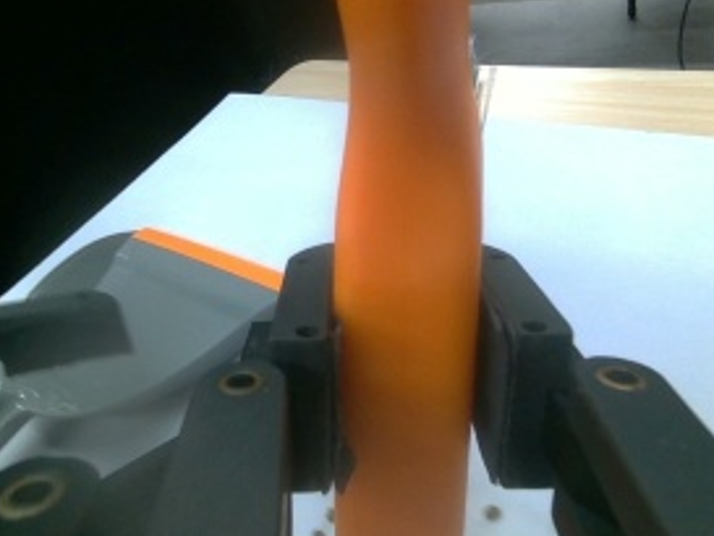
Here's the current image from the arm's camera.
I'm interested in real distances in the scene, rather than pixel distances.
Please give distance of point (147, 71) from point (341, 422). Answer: 41.4 inches
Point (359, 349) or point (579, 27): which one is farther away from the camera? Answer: Farther: point (579, 27)
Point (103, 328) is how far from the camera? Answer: Roughly 7.2 inches.
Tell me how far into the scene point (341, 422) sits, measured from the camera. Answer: Roughly 3.4 inches from the viewpoint.
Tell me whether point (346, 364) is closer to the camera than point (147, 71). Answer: Yes
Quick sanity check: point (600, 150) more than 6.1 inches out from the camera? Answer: Yes
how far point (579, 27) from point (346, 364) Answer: roughly 73.8 inches
